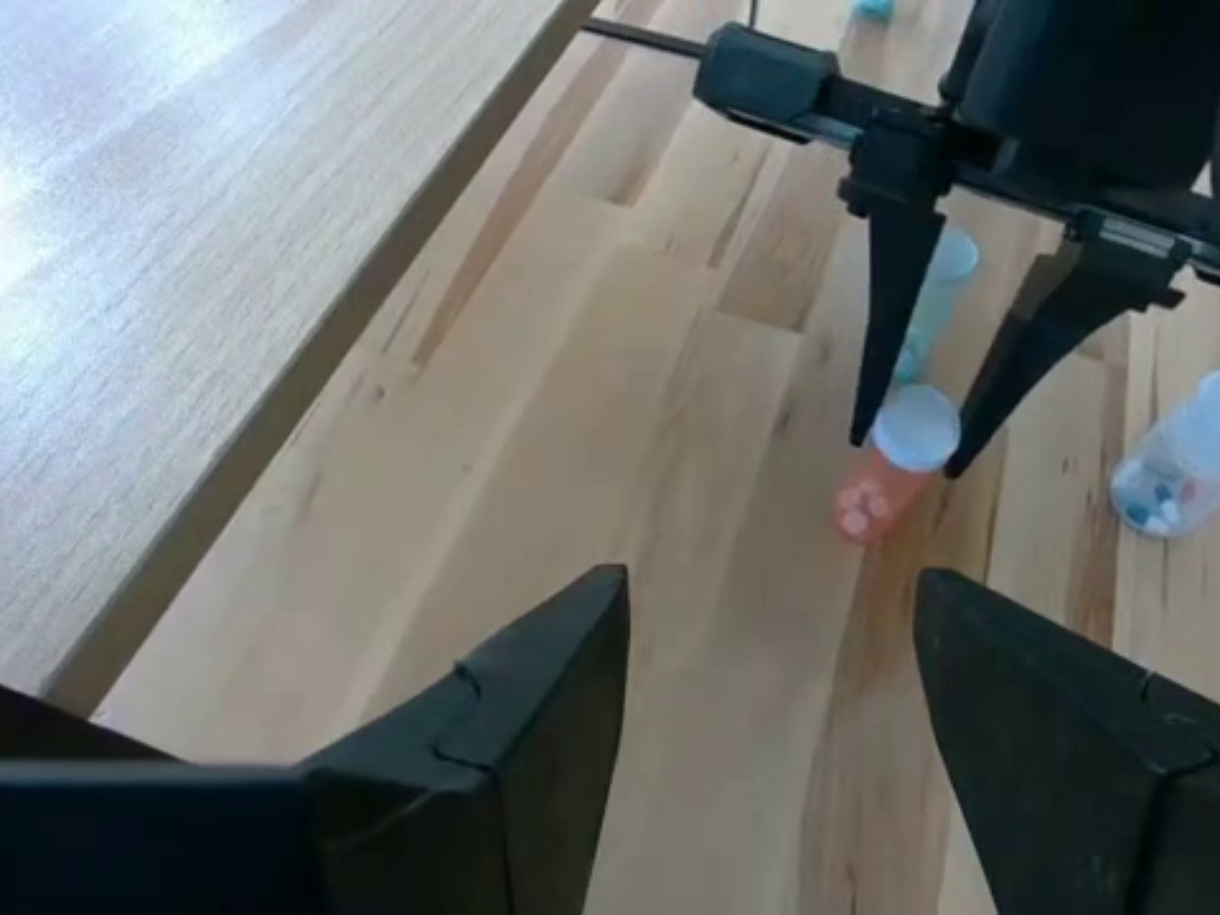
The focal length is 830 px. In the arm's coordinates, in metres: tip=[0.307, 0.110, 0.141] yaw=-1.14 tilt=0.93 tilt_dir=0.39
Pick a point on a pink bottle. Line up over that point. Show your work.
Pink bottle: pixel (883, 476)
Going straight down, the gripper lands at: (722, 822)
Offset right in the image ≈ 0.050 m
Offset up in the image ≈ 0.098 m
Image right, in the arm's axes = (cos(yaw), sin(yaw)) = (cos(-1.14), sin(-1.14)) = (0.418, -0.909)
Image up, in the arm's axes = (-sin(yaw), cos(yaw)) = (0.909, 0.418)
Move = offset right × image right + offset up × image up = 0.050 × (0.418, -0.909) + 0.098 × (0.909, 0.418) = (0.110, -0.004) m
New position = tip + move = (0.307, 0.110) + (0.110, -0.004) = (0.417, 0.106) m
Distance to move = √(0.110² + (-0.004)²) = 0.110 m
Already lined up (within 0.02 m)? 0.110 ≥ 0.02, so no
